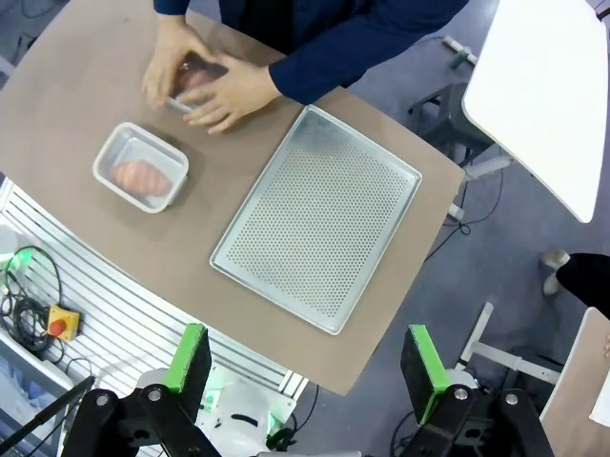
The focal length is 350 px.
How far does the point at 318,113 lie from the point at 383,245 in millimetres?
320

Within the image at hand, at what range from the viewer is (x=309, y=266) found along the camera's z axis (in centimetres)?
70.9

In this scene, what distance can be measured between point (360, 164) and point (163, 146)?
41.6cm

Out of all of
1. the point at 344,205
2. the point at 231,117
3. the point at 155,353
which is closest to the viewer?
the point at 231,117

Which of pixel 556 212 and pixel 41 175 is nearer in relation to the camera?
pixel 41 175

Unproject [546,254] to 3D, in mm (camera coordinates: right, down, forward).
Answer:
(1495, 121, 1773)

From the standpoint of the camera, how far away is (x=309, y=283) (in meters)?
0.707

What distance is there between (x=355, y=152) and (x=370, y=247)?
20.8 cm

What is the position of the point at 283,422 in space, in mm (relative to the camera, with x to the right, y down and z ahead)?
(-57, 485, 803)

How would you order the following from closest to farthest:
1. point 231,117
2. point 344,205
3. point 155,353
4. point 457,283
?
point 231,117 → point 344,205 → point 155,353 → point 457,283

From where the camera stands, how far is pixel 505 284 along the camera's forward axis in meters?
1.778

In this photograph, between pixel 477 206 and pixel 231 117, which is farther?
pixel 477 206

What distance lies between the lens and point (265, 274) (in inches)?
27.39

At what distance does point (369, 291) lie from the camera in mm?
726

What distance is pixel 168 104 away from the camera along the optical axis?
0.685m

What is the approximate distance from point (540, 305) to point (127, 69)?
94.17 inches

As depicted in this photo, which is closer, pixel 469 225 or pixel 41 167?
pixel 41 167

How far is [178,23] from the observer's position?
559 millimetres

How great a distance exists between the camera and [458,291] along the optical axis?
172.9cm

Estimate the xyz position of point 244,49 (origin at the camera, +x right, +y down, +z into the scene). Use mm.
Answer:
(-143, -433, 716)

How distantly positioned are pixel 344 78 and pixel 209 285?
0.480 meters

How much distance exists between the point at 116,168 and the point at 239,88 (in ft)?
1.032

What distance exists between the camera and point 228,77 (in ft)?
1.936
